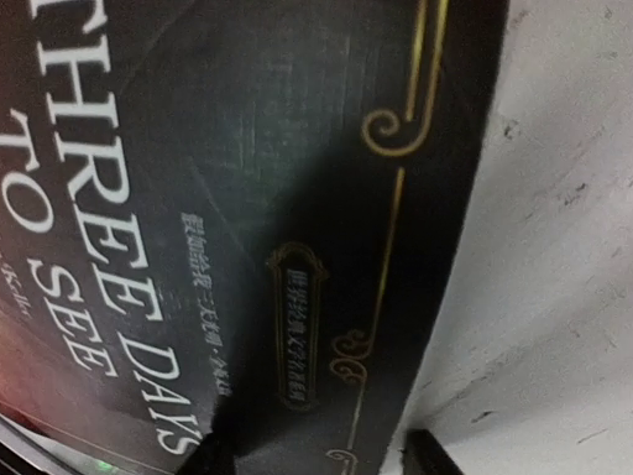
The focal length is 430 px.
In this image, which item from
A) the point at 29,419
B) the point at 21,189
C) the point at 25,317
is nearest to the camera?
the point at 21,189

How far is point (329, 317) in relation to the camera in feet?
0.216

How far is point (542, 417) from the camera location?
0.263 feet

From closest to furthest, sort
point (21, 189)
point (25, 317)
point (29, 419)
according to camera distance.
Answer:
point (21, 189) → point (25, 317) → point (29, 419)

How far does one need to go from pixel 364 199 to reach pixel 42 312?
7.5cm

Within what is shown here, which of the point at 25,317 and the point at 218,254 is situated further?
the point at 25,317

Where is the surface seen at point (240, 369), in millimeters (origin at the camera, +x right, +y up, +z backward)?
(-14, -25, -77)

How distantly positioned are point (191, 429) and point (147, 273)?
5.0 cm

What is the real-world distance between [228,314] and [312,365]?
0.017m

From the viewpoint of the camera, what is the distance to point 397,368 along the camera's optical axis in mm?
70

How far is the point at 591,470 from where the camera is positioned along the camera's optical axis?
0.091 m

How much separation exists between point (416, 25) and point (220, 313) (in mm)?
53

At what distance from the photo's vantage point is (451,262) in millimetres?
57

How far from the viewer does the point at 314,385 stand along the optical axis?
76mm

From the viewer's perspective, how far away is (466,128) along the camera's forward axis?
1.84 inches

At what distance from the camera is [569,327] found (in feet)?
0.211

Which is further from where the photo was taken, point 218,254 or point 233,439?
point 233,439

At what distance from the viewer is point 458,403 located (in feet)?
0.270

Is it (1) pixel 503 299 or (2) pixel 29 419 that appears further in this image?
(2) pixel 29 419

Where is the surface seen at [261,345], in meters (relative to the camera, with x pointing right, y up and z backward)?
(-0.010, -0.019, -0.072)

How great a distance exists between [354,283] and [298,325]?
0.013 m

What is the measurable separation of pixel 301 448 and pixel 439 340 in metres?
0.044

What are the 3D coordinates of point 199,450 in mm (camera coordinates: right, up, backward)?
(-25, -45, -80)
